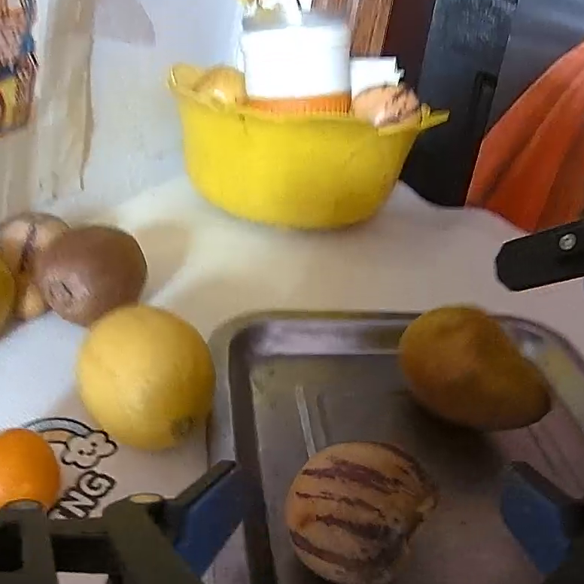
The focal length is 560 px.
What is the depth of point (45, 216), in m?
0.279
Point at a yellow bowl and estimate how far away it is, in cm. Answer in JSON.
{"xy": [273, 168], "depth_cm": 35.3}
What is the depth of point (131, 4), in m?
0.322
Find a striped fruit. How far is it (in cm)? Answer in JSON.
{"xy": [357, 505], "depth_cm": 15.9}
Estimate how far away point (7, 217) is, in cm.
28.1
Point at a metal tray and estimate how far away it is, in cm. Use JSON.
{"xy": [302, 383], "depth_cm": 26.7}
